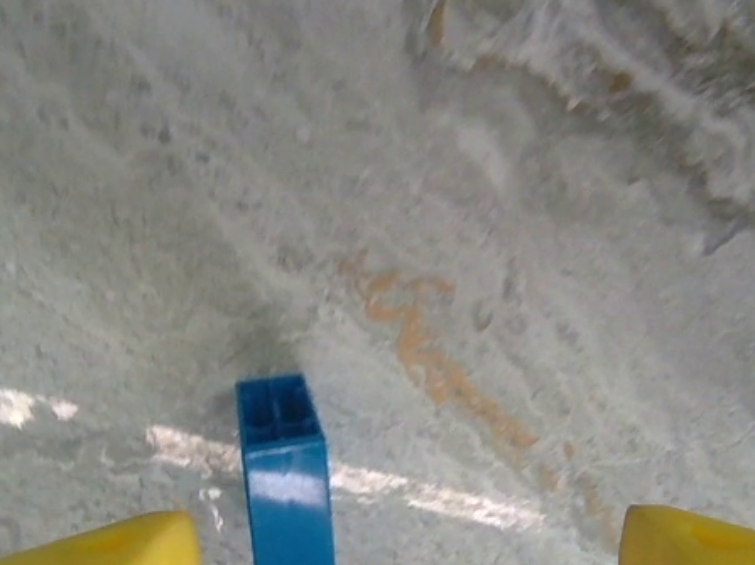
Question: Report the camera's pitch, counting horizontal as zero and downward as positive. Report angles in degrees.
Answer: Approx. 71°

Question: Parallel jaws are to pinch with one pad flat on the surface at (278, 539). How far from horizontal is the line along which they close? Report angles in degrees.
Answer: Approx. 87°

